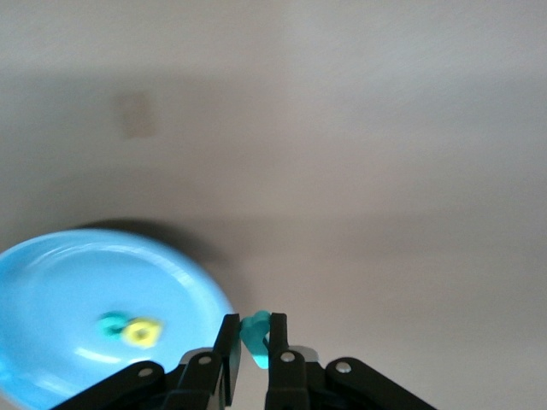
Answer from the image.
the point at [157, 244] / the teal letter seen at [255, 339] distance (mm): 124
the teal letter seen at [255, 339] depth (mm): 146
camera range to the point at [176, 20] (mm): 201
